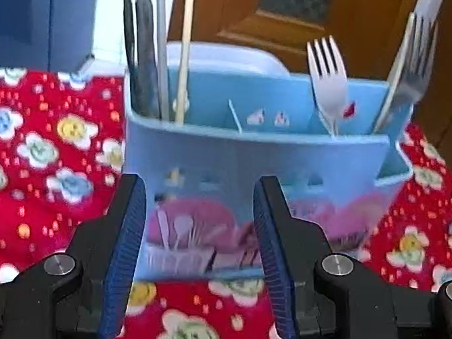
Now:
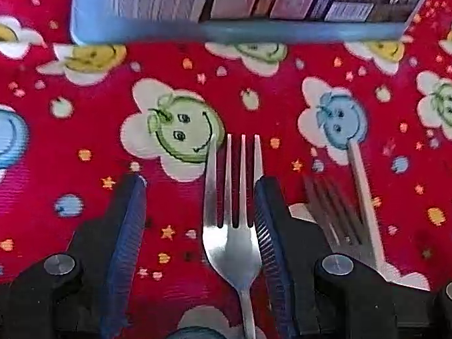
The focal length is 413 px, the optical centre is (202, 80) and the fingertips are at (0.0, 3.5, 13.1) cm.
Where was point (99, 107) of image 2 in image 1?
[141, 329]
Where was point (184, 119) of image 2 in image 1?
[194, 337]
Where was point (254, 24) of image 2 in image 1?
[242, 270]
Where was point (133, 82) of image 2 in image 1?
[162, 313]
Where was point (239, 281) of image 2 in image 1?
out of view
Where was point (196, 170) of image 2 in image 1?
out of view
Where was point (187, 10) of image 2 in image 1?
[196, 266]
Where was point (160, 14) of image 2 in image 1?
[179, 270]
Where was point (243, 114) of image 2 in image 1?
[232, 331]
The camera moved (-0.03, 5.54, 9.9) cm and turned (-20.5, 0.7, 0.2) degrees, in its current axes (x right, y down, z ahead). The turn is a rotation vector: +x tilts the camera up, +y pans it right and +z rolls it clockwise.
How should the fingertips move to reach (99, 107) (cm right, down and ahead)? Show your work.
In image 1: (141, 329)
Lens distortion: too large to triangulate
Estimated depth ≈ 15.2 cm
Right of the camera = (x - centre x) × depth / focal length = (99 - 202) × 15.2 / 413 = -3.8 cm
Down from the camera = (y - centre y) × depth / focal length = (107 - 80) × 15.2 / 413 = 1.0 cm
From the fingertips = (right, down, depth) - fingertips = (-3.8, 1.0, 15.2) - (0.0, 3.5, 13.1) = (-3.8, -2.5, 2.1) cm
Between the fingers? no
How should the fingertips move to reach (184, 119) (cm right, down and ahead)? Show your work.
In image 1: (194, 337)
Lens distortion: too large to triangulate
Estimated depth ≈ 15.6 cm
Right of the camera = (x - centre x) × depth / focal length = (184 - 202) × 15.6 / 413 = -0.7 cm
Down from the camera = (y - centre y) × depth / focal length = (119 - 80) × 15.6 / 413 = 1.5 cm
From the fingertips = (right, down, depth) - fingertips = (-0.7, 1.5, 15.6) - (0.0, 3.5, 13.1) = (-0.7, -2.0, 2.5) cm
Between the fingers? no
